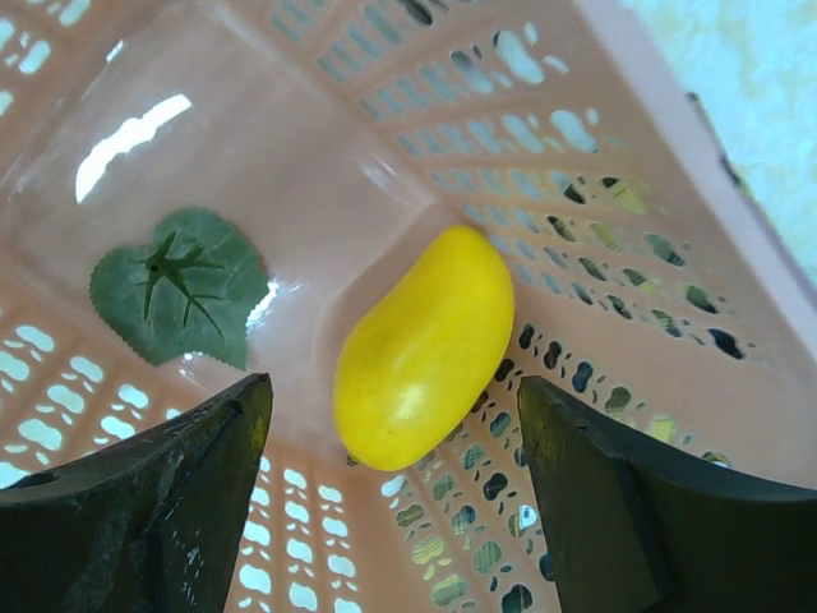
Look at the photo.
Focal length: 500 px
**Question:** To pick up the yellow fruit at x=424, y=345, how wide is it across?
[A] 4.9 in
[B] 2.6 in
**Answer:** [B] 2.6 in

**Question:** how long is the thing, the yellow fruit at x=424, y=345
[A] 9.1 in
[B] 2.2 in
[C] 1.1 in
[D] 4.5 in
**Answer:** [D] 4.5 in

**Question:** How much is the distance from the yellow fruit at x=424, y=345 to the pink basket at x=370, y=115?
[A] 7.4 in
[B] 4.1 in
**Answer:** [B] 4.1 in

